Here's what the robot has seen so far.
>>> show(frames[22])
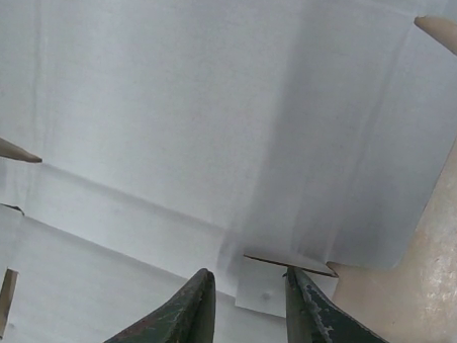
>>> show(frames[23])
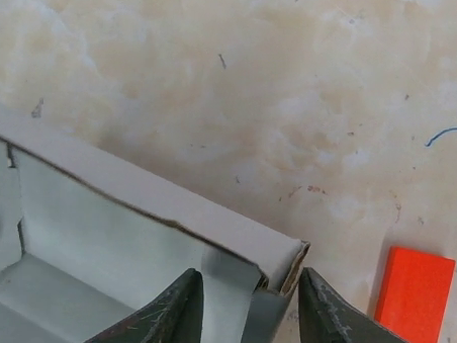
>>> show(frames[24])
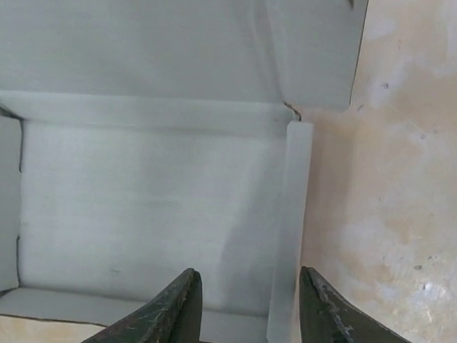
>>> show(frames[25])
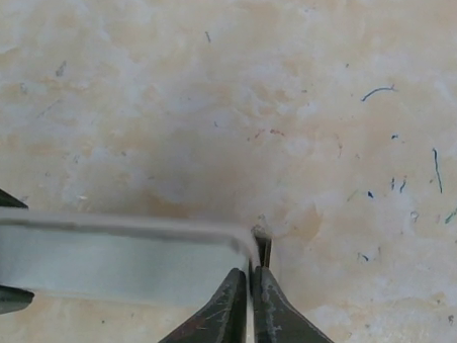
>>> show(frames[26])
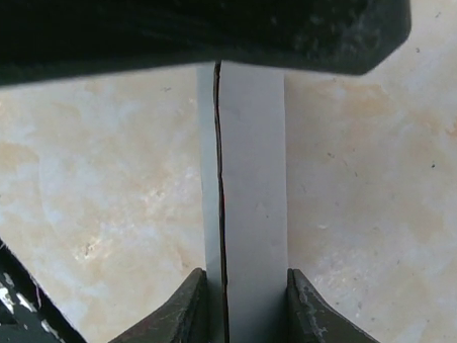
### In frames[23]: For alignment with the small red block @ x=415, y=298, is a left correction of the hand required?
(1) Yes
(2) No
2

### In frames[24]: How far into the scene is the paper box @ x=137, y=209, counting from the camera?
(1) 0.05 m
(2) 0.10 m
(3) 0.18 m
3

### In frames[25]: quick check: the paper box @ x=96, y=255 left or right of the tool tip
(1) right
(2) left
2

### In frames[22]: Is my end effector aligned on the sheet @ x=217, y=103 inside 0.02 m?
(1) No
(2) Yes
1

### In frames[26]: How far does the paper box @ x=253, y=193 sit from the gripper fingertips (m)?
0.03 m

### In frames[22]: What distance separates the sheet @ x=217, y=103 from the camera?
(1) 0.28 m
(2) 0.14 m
2

